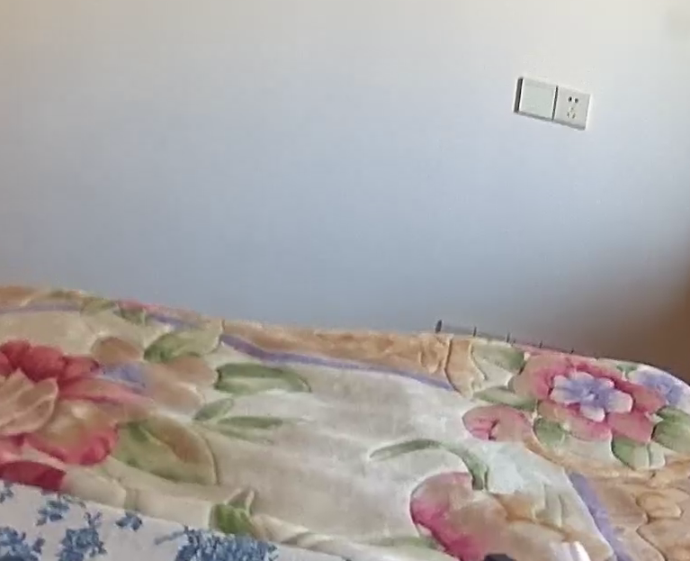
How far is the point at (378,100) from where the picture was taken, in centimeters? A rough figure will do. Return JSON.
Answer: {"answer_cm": 142}
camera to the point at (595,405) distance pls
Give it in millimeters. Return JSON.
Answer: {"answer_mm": 701}
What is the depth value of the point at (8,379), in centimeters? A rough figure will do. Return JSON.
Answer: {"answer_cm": 58}
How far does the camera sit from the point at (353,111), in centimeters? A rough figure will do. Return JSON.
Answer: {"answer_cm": 142}
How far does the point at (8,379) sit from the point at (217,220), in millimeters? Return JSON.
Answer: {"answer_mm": 933}
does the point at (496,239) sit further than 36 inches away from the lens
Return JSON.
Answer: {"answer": true}
